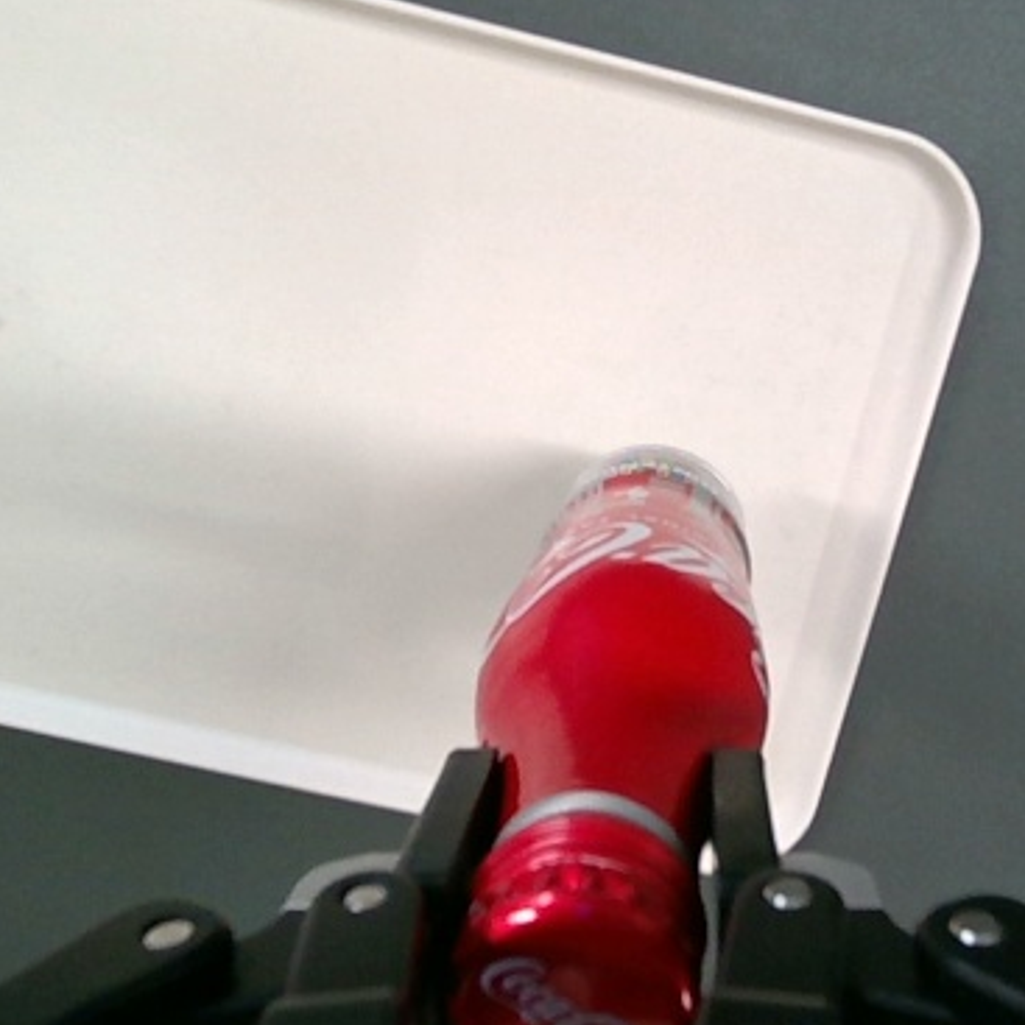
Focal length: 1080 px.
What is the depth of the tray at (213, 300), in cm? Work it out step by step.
Actual size ≈ 26.6 cm
Edges: (208, 766), (404, 6)
Size in the image = √((404 - 208)² + (766 - 6)²) = 785 px
Depth = focal length · actual size / size in the image = 1080 · 26.6 / 785 = 36.6 cm
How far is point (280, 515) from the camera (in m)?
0.362
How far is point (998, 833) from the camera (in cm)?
39.5
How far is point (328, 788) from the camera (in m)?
0.381
